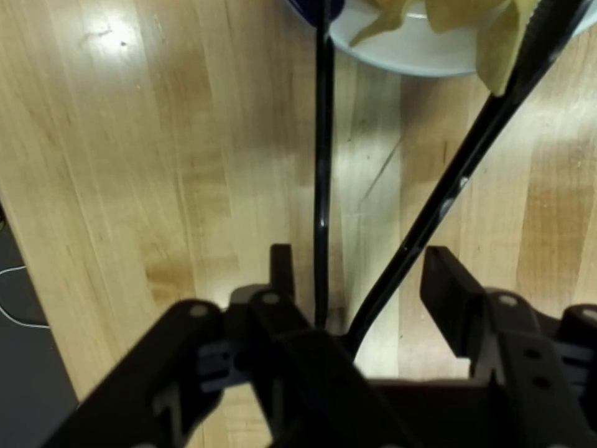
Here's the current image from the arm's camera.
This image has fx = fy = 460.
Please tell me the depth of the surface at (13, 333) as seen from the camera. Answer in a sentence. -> The picture puts the surface at (13, 333) at a depth of 161.3 centimetres.
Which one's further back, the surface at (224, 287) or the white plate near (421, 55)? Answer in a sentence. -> When the surface at (224, 287) and the white plate near (421, 55) are compared by camera distance, the farther is the surface at (224, 287).
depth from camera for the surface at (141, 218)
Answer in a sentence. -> The surface at (141, 218) sits 22.4 centimetres from the camera.
